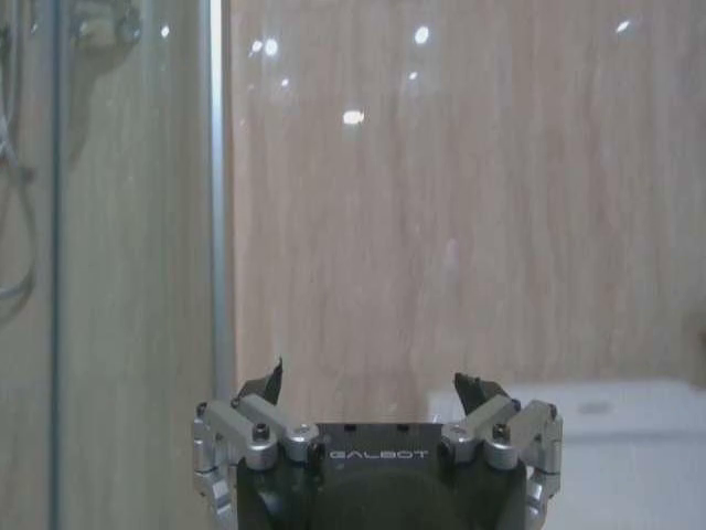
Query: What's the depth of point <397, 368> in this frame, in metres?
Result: Its depth is about 0.663 metres.
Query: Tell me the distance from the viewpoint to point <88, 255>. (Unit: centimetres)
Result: It's roughly 75.6 centimetres from the lens.
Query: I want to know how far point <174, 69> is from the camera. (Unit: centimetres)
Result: Maybe 75.5 centimetres.
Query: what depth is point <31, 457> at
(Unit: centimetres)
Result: Approximately 72.5 centimetres.
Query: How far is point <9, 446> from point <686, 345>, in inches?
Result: Just about 52.1 inches.
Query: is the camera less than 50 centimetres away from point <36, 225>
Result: no
